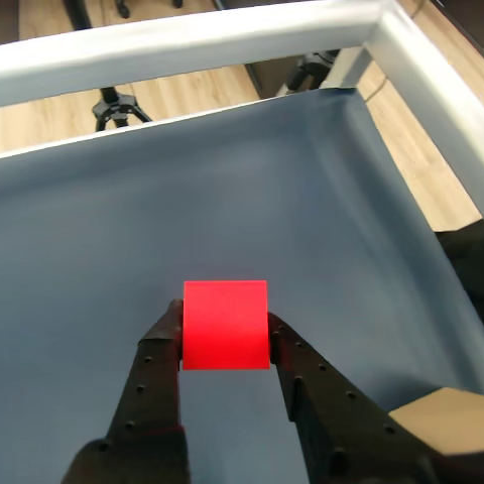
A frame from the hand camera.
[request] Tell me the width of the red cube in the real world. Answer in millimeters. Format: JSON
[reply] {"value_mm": 39}
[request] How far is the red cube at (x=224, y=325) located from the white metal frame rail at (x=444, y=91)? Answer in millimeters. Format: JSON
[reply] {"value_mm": 255}
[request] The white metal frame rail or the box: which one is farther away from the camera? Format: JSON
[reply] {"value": "white metal frame rail"}
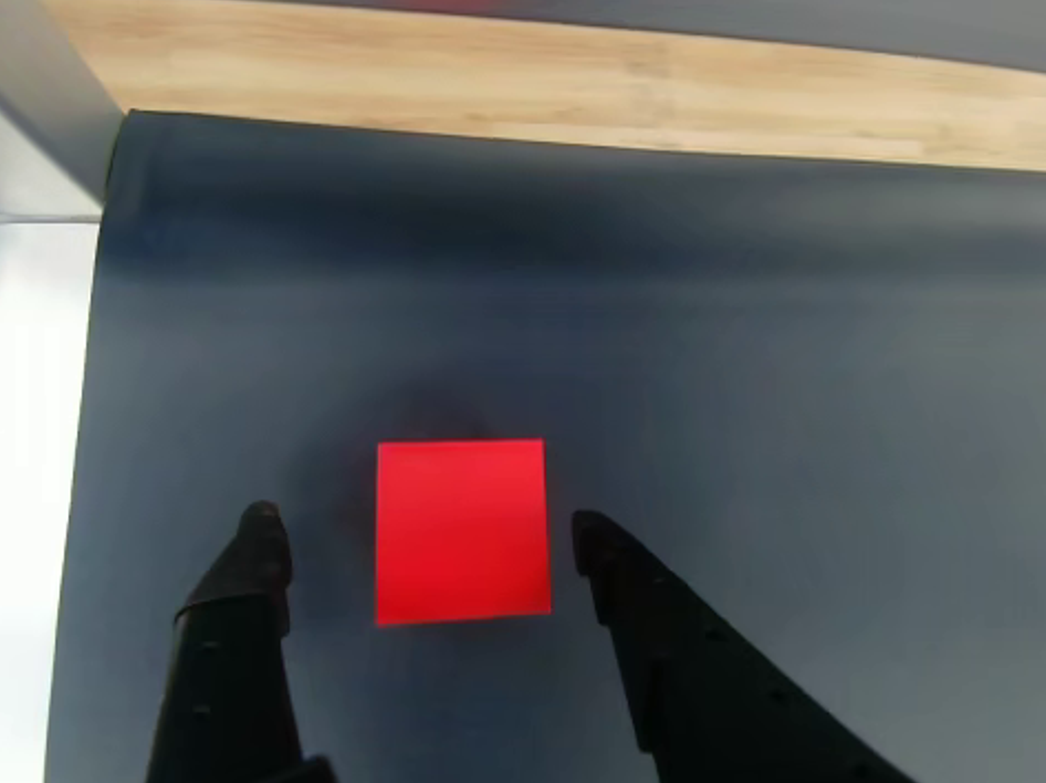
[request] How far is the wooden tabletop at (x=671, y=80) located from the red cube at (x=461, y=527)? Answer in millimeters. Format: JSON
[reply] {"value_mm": 1229}
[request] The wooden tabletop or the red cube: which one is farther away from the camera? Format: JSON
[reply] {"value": "wooden tabletop"}
